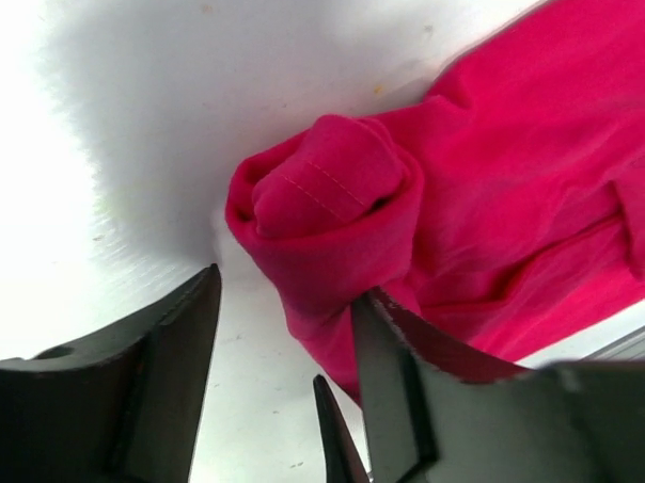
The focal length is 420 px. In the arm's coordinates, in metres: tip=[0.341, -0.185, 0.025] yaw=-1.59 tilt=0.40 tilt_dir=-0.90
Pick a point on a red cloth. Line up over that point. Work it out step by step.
Red cloth: pixel (487, 200)
Where the gripper would land: (285, 279)
Gap right in the image ≈ 0.079 m
Gap up in the image ≈ 0.020 m
Image right, in the arm's axes = (cos(yaw), sin(yaw)) = (cos(-1.59), sin(-1.59)) = (-0.019, -1.000)
Image up, in the arm's axes = (-sin(yaw), cos(yaw)) = (1.000, -0.019)
Move = gap right · image right + gap up · image up = 0.079 · (-0.019, -1.000) + 0.020 · (1.000, -0.019) = (0.018, -0.079) m
Goal = tip + move = (0.341, -0.185) + (0.018, -0.079) = (0.359, -0.264) m
Length of the move = √(0.018² + (-0.079)²) = 0.081 m
Already lined up (within 0.02 m)? 0.081 ≥ 0.02, so no
